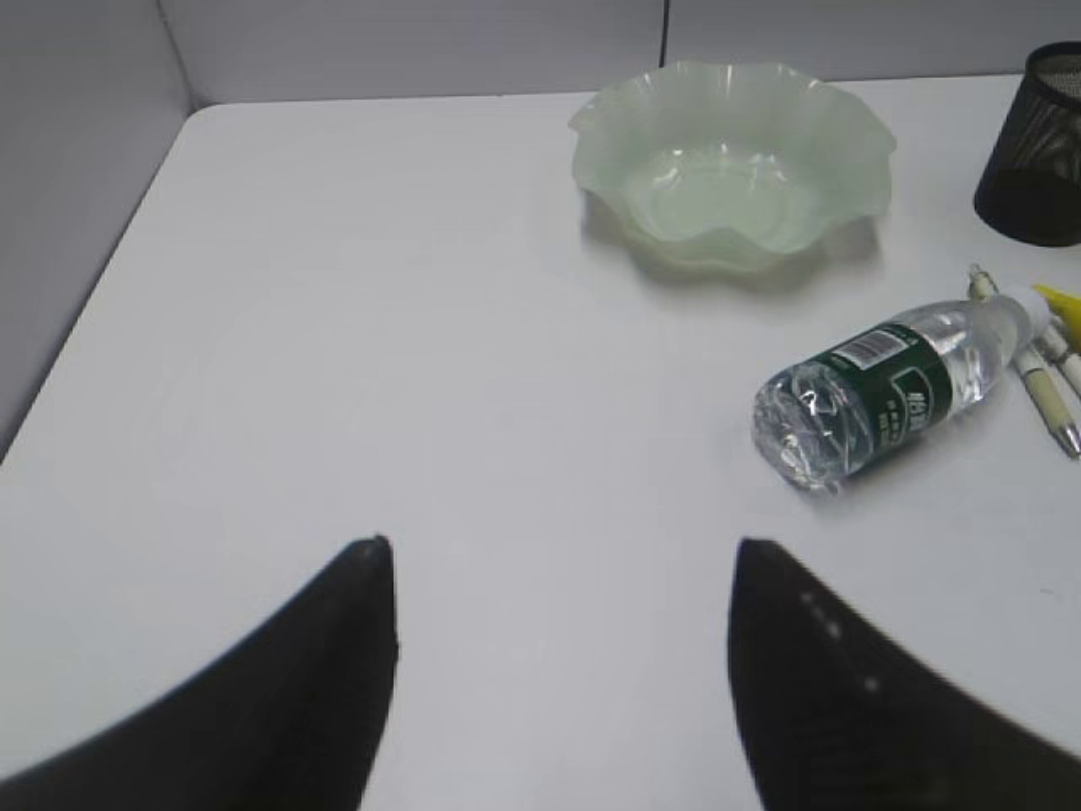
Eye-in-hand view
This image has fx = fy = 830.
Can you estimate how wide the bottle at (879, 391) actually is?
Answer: 5.6 centimetres.
